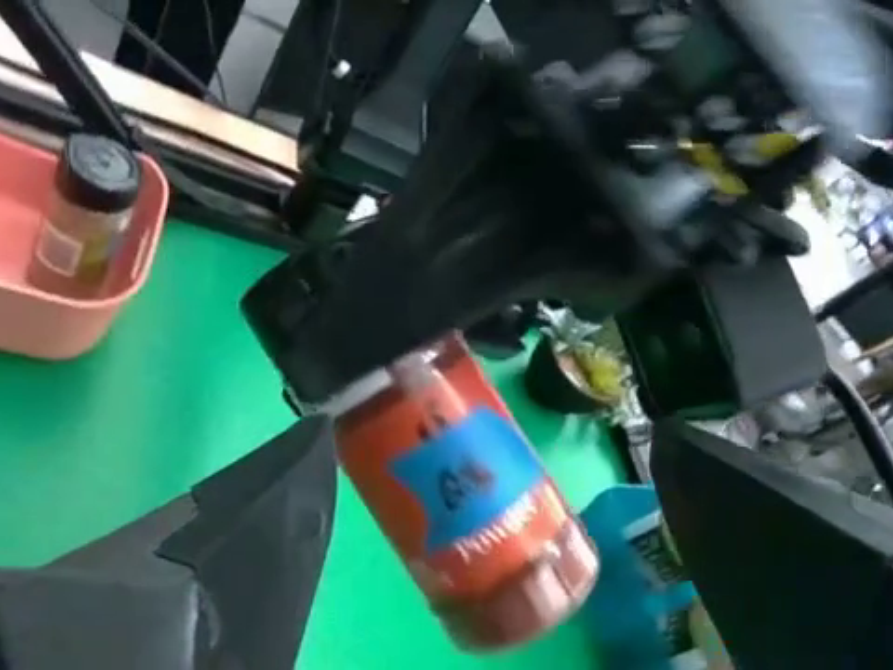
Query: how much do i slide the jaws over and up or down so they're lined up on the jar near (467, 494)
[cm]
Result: 0.6cm left, 3.1cm down
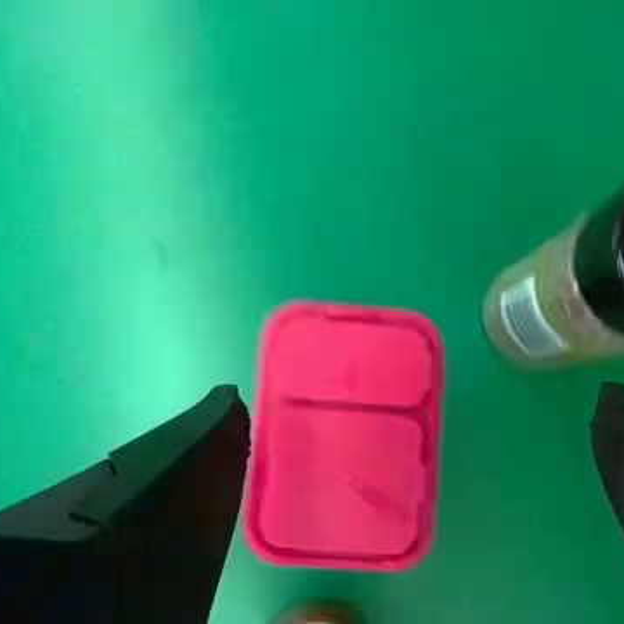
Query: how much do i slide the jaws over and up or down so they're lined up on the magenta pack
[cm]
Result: 1.7cm left, 1.9cm down
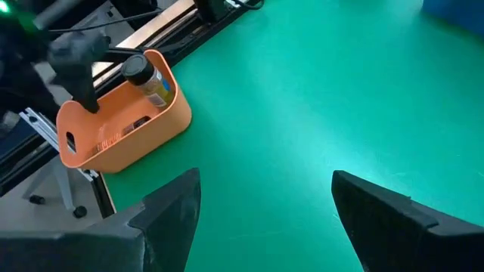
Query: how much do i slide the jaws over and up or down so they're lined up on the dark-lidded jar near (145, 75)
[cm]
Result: 15.5cm left, 1.4cm up
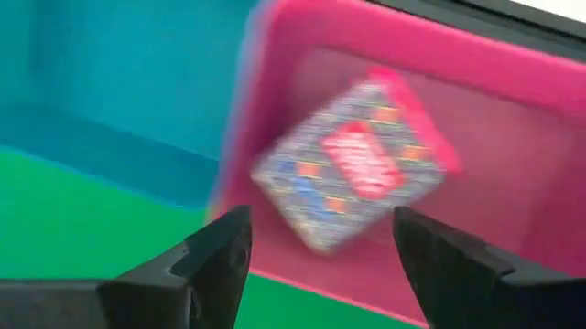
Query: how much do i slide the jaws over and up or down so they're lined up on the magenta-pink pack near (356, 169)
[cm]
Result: 1.9cm right, 0.3cm up
